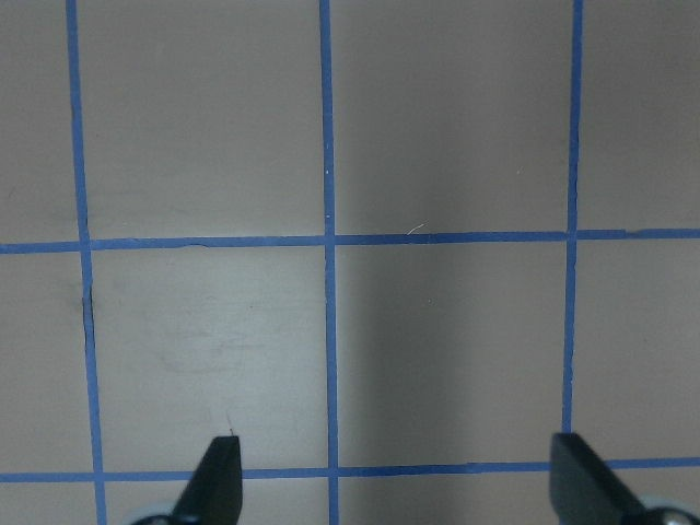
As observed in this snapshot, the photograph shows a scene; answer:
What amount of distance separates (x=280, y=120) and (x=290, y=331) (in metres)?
0.208

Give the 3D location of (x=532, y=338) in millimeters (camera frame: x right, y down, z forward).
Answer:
(179, 78, 512)

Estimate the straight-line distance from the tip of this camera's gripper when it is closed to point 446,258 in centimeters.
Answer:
35.8

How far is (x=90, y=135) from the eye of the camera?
489 millimetres

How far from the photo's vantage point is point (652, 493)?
0.528 m

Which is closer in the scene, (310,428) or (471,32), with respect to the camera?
(471,32)

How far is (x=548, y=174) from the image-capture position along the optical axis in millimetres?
498

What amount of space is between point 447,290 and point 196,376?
26.8cm

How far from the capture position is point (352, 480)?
522 mm

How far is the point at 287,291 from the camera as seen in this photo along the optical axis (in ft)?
1.656

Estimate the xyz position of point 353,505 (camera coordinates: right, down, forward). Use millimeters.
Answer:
(-1, 254, 525)

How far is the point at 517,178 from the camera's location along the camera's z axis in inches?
19.62

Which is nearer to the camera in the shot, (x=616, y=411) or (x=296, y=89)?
(x=296, y=89)

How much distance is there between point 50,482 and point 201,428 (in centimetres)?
16.8

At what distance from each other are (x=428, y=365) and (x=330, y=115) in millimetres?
267

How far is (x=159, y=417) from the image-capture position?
514 millimetres

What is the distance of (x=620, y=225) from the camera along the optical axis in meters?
0.504

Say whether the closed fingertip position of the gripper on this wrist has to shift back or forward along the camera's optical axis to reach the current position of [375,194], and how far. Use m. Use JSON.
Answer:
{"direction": "forward", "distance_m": 0.337}

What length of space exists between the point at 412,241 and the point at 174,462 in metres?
0.332

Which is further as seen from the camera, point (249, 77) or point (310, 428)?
point (310, 428)

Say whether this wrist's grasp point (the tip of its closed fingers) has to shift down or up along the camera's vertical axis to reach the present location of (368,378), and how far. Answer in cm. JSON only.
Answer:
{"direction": "down", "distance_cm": 6.1}

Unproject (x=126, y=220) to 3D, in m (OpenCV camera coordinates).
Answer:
(-0.224, -0.040, 0.496)

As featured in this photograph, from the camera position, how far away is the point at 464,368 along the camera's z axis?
0.514 m

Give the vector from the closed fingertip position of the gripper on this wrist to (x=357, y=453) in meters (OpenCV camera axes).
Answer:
(-0.010, 0.139, 0.359)

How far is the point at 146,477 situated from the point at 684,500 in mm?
563
